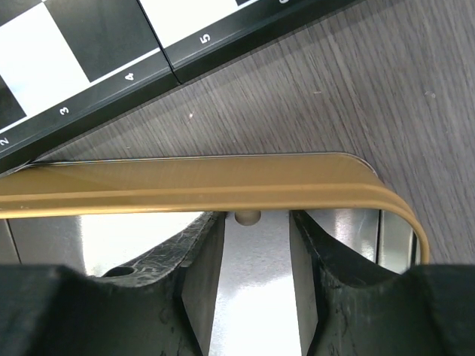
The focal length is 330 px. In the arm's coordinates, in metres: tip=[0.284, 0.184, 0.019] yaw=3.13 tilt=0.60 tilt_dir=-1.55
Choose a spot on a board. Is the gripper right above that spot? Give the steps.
Board: pixel (70, 56)
Going straight down, the gripper lands at: (254, 213)
Error right in the picture ~ -0.070 m
Error up in the picture ~ 0.067 m
Picture right, in the arm's axes = (cos(yaw), sin(yaw)) = (cos(3.13), sin(3.13)) = (-1.000, 0.012)
Picture up, in the arm's axes = (-sin(yaw), cos(yaw)) = (-0.012, -1.000)
Move = error right * picture right + error up * picture up = -0.070 * (-1.000, 0.012) + 0.067 * (-0.012, -1.000) = (0.069, -0.068) m
Goal = tip + move = (0.284, 0.184) + (0.069, -0.068) = (0.353, 0.116) m
Length of the move = sqrt(0.069**2 + (-0.068)**2) = 0.097 m
Lined up (within 0.02 m)? 0.097 >= 0.02, so no
